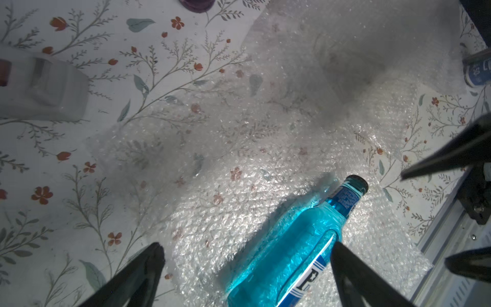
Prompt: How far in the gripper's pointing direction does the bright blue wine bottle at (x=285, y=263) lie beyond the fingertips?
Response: 0.044m

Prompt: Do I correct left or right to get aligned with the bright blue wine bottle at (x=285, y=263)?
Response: right

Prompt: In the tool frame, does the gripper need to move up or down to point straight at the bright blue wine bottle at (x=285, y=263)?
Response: down

